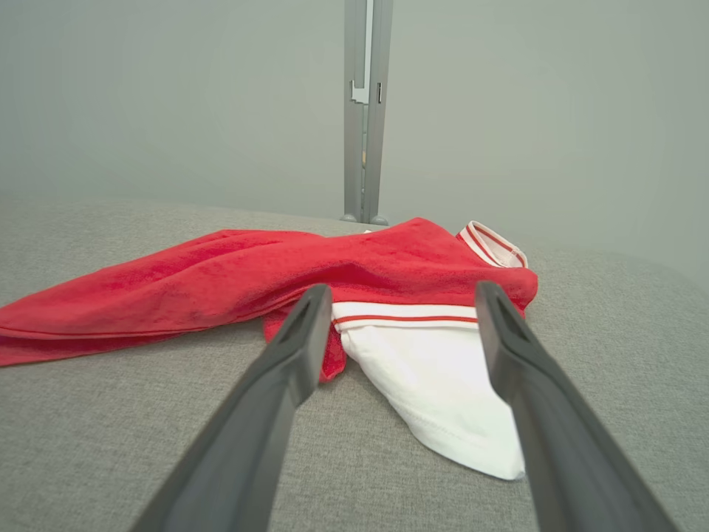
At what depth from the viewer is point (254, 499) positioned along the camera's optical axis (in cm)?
6.0

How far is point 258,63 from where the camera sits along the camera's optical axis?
672 millimetres

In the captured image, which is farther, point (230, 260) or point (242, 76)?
point (242, 76)

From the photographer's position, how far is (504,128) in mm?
654

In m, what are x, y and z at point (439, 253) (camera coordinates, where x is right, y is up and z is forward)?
(0.068, 0.009, 0.286)

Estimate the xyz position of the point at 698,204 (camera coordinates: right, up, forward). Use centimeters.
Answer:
(69.2, 12.5, 65.7)

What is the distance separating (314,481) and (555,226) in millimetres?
724

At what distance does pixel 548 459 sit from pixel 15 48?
1.051 metres

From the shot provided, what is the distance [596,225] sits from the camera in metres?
0.715

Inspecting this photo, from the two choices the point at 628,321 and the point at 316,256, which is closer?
the point at 316,256

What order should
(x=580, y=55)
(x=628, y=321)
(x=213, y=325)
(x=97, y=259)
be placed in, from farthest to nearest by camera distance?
(x=580, y=55) > (x=97, y=259) > (x=628, y=321) > (x=213, y=325)

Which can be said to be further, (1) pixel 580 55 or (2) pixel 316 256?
(1) pixel 580 55

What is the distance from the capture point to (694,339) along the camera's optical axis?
0.294 m

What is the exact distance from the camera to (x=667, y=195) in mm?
658

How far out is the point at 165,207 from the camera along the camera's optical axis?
0.490 meters

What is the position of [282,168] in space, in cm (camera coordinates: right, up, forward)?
(-14.7, 20.0, 77.0)

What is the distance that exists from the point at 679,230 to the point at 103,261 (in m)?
0.973

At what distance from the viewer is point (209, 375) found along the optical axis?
24.7cm

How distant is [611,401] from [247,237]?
0.973 ft

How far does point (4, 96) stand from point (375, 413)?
1.010m

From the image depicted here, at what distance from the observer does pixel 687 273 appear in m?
0.735

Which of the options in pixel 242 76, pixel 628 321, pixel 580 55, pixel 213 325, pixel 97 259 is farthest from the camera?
pixel 242 76

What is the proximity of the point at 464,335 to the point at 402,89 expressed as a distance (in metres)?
0.541
